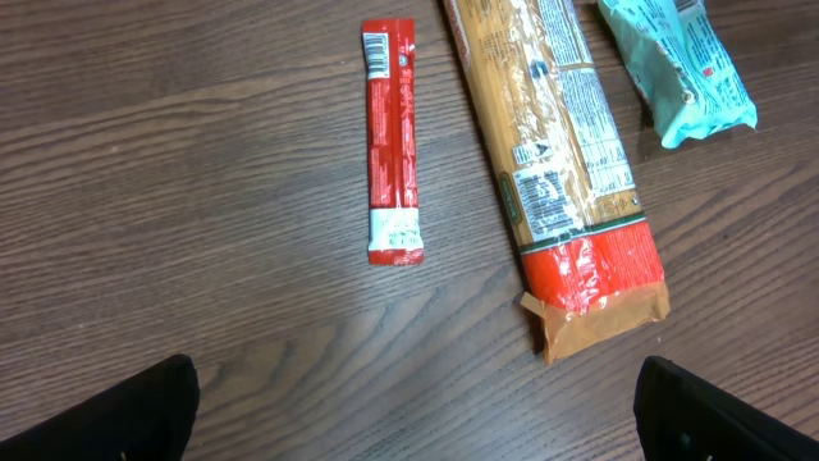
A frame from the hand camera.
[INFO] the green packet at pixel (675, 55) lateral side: right
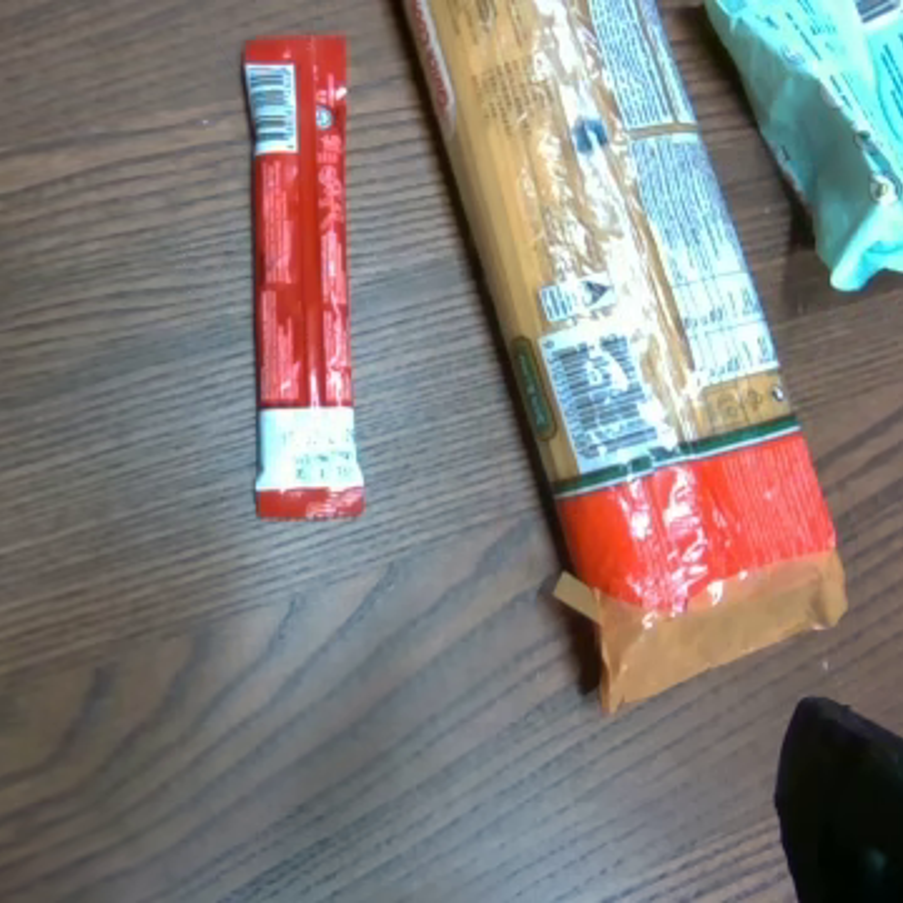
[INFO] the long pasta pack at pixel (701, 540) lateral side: right
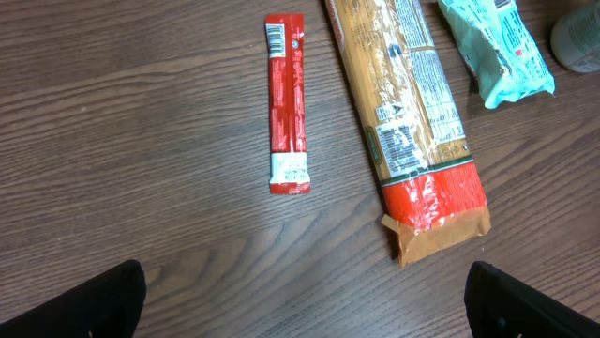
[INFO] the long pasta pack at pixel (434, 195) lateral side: right
